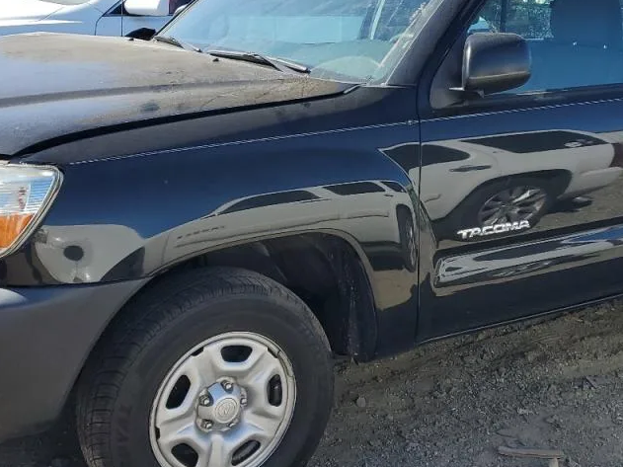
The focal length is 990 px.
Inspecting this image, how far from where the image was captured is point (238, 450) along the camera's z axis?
9.94 ft

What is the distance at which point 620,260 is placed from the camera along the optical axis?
12.3ft

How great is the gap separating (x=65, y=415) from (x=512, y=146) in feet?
5.83

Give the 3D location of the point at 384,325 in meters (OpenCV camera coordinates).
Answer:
(0.24, 0.30, 3.19)

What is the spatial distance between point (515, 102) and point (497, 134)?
0.56 ft

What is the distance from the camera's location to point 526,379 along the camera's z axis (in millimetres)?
4181

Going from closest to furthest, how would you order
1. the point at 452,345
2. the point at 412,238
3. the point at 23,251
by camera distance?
the point at 23,251
the point at 412,238
the point at 452,345

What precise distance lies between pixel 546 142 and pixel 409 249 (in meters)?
0.68

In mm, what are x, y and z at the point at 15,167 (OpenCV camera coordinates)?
(-766, -172, 2593)

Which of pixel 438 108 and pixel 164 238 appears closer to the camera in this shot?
pixel 164 238

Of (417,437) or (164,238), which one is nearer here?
(164,238)

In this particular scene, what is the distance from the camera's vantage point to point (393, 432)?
3700 millimetres

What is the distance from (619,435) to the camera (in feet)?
12.5

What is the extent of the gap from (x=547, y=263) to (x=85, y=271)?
5.54 ft

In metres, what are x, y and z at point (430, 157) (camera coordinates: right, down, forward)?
(0.38, -0.24, 3.14)

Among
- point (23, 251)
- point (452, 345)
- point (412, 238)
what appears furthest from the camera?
point (452, 345)

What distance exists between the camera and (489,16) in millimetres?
3514

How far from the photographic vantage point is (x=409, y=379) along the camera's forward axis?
4111mm

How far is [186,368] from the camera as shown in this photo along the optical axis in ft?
9.35

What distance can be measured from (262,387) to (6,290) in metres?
0.82

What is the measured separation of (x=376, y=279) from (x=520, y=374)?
1.39 meters

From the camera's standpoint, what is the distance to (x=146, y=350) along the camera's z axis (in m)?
2.72

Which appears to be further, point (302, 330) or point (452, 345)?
point (452, 345)
